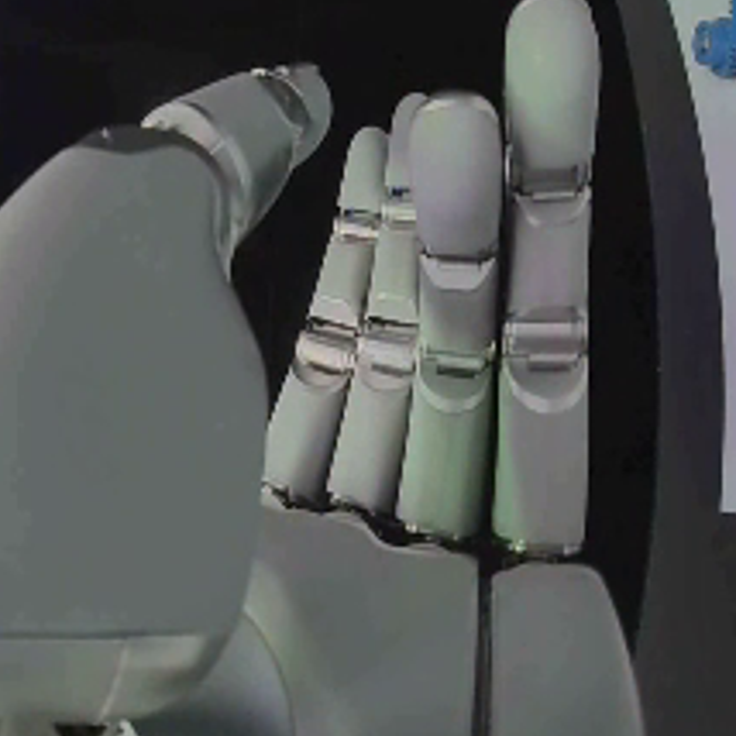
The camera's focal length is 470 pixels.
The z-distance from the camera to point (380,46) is 58.2 centimeters.
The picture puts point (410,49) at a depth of 58.8 centimeters.
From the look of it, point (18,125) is 60.4 centimeters from the camera.
